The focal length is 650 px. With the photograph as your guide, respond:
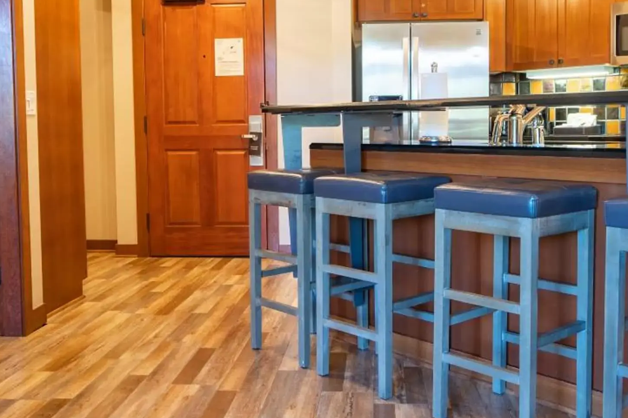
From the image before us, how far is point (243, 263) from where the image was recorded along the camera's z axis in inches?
191

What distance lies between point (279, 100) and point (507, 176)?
297 cm

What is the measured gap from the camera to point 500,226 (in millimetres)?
1878

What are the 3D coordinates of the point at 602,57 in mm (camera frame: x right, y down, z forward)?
(2094, -1101, 4514)

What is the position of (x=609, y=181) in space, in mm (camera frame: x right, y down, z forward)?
(935, -90, 1993)

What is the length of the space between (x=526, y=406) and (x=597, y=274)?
508 millimetres

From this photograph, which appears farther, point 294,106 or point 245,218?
point 245,218

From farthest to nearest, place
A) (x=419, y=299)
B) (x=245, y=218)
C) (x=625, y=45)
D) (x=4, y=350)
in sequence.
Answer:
(x=245, y=218) > (x=625, y=45) > (x=4, y=350) > (x=419, y=299)

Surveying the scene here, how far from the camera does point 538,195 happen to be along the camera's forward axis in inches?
71.1

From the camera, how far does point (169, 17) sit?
5043 mm

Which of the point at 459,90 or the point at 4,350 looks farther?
the point at 459,90

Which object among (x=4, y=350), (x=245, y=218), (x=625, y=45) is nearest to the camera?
(x=4, y=350)

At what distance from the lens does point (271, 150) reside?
5.06 meters

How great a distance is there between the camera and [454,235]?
2489 millimetres

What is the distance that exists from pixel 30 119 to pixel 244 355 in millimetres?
1570

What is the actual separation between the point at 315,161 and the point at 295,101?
200cm

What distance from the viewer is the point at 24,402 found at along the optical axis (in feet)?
7.76

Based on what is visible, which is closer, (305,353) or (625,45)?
(305,353)

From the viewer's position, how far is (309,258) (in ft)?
8.91

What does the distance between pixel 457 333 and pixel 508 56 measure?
10.3ft

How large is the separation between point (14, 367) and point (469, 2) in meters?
4.00

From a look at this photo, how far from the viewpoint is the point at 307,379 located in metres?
2.51

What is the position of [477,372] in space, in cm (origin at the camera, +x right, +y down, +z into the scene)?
(54, 53, 215)
